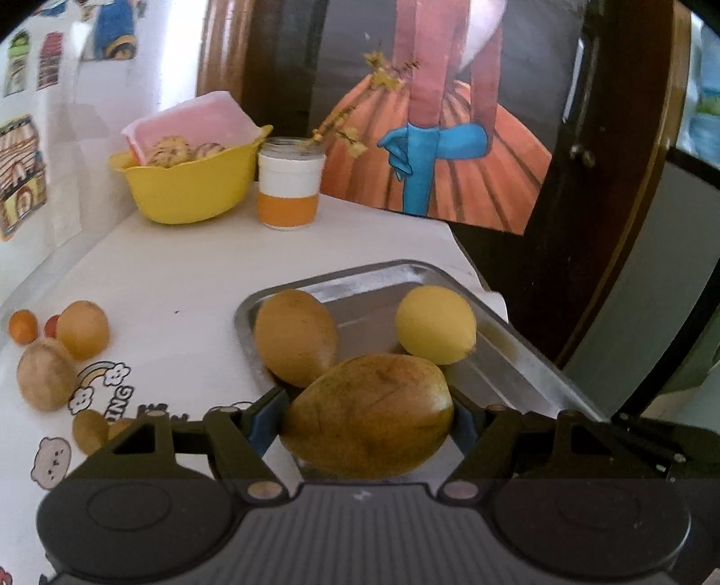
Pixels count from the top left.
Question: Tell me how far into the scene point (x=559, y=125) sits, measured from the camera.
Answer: ~0.641 m

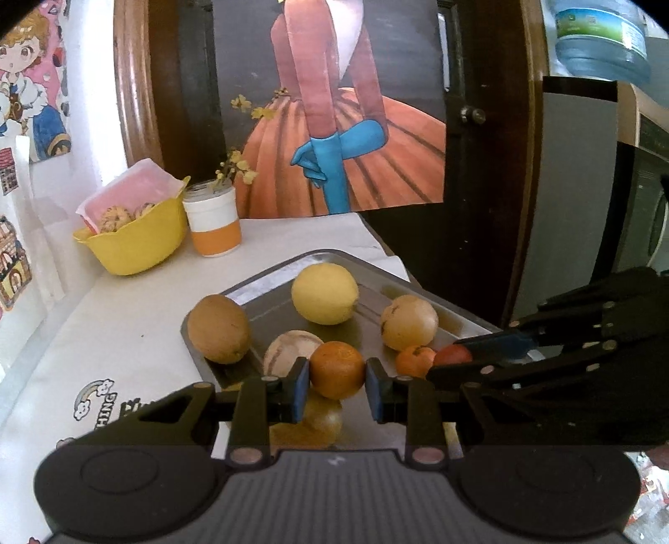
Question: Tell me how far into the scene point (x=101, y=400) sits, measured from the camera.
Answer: ~0.215 m

